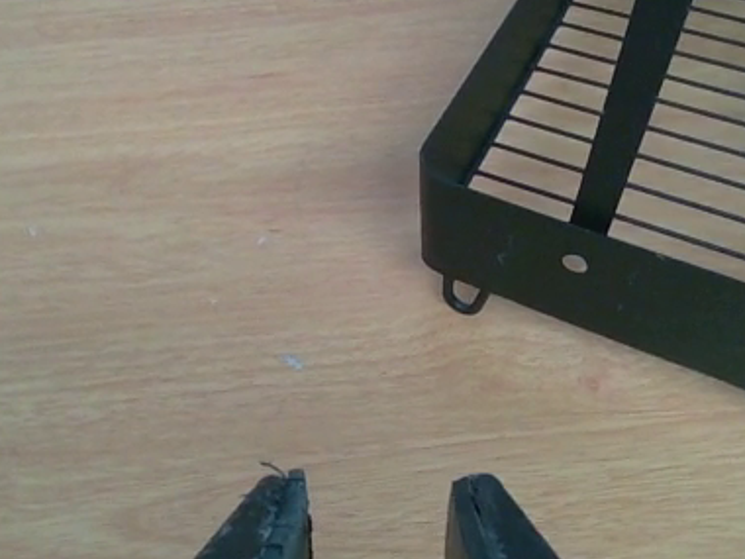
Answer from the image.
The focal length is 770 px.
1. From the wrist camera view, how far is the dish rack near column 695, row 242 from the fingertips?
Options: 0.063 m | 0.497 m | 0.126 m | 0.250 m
0.250 m
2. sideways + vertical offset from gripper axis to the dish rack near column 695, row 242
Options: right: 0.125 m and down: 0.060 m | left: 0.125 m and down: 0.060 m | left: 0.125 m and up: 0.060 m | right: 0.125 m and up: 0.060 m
right: 0.125 m and down: 0.060 m
